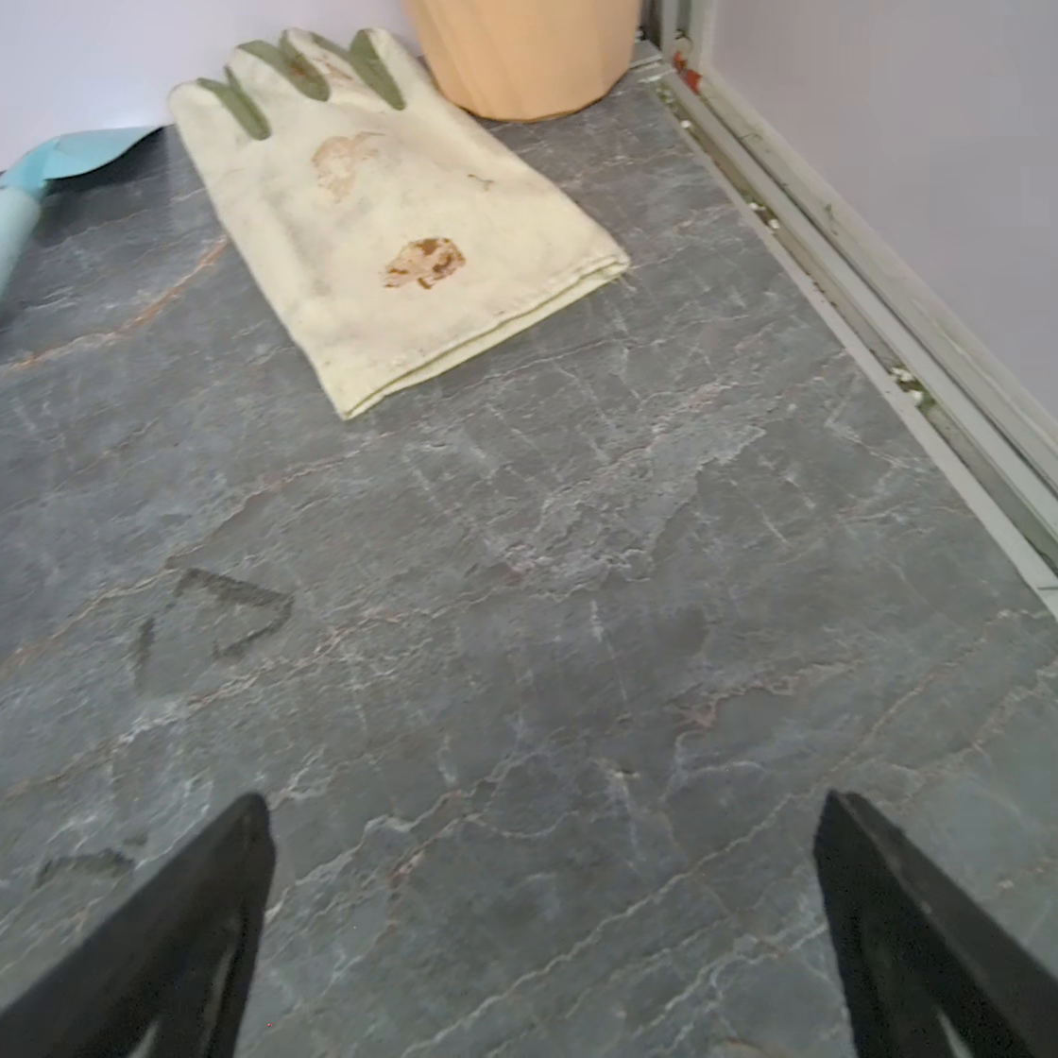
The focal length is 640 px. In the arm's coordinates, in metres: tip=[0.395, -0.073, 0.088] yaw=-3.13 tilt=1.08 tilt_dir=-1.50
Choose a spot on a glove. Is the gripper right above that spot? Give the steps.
Glove: at (407, 241)
Going straight down, the gripper lands at: (580, 884)
Offset right in the image: about -0.067 m
Offset up in the image: about 0.224 m
Image right, in the arm's axes = (cos(yaw), sin(yaw)) = (cos(-3.13), sin(-3.13)) = (-1.000, -0.012)
Image up, in the arm's axes = (-sin(yaw), cos(yaw)) = (0.012, -1.000)
Move = offset right * image right + offset up * image up = -0.067 * (-1.000, -0.012) + 0.224 * (0.012, -1.000) = (0.070, -0.223) m
Target = tip + move = (0.395, -0.073) + (0.070, -0.223) = (0.465, -0.296) m
Distance to move = sqrt(0.070^2 + (-0.223)^2) = 0.234 m
Lined up (within 0.02 m)? 0.234 >= 0.02, so no
